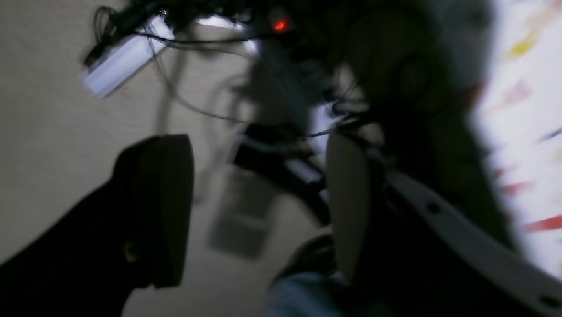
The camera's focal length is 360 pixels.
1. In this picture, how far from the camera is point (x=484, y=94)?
About 0.182 metres.
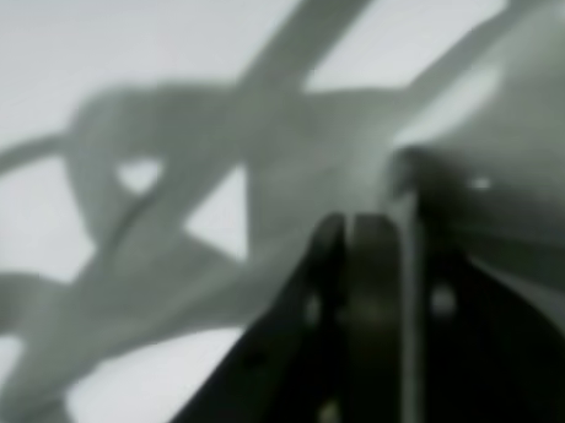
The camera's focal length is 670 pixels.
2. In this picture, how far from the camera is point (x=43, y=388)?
About 0.135 metres.
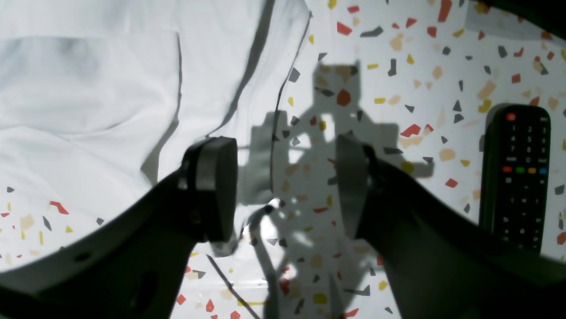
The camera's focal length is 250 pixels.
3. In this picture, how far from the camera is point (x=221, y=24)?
About 0.220 metres.
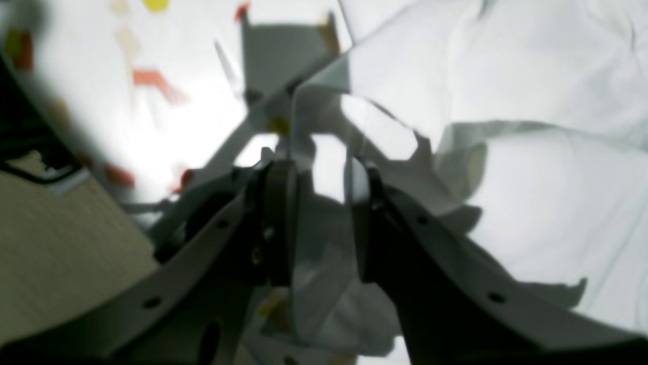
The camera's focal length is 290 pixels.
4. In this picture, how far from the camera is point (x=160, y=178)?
About 0.115 metres.
